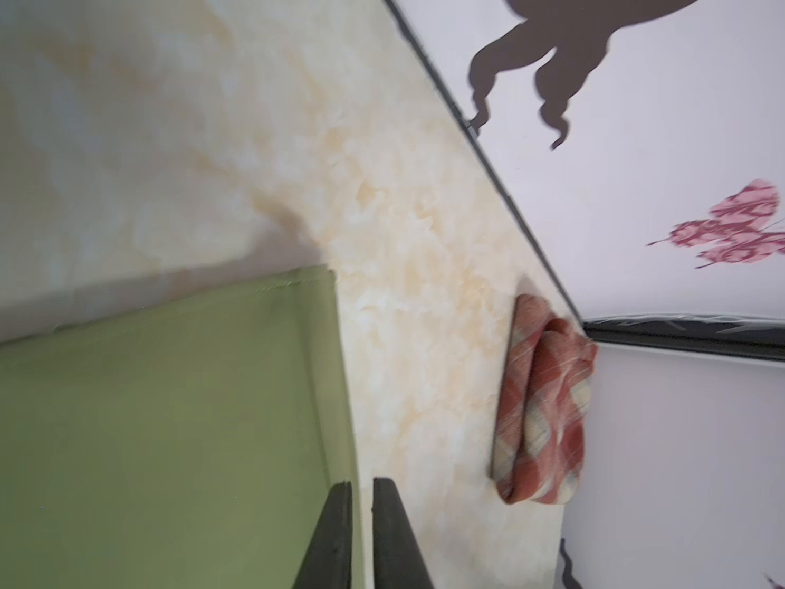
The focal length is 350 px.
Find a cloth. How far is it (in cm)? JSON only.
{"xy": [550, 354], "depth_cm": 40.7}
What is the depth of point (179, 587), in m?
0.151
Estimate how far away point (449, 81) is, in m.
0.327
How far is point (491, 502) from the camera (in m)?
0.398
